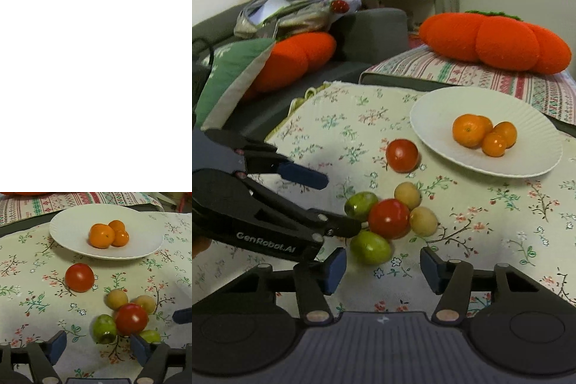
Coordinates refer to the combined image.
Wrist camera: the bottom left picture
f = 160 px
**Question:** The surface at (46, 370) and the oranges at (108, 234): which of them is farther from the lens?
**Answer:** the oranges at (108, 234)

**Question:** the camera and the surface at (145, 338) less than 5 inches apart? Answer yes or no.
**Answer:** no

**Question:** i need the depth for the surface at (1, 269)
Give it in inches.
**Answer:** ~9.9 inches

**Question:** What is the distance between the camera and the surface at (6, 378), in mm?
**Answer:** ~54 millimetres

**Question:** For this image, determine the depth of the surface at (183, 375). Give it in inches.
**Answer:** ~2.1 inches

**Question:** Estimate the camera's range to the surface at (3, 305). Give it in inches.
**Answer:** ~8.1 inches

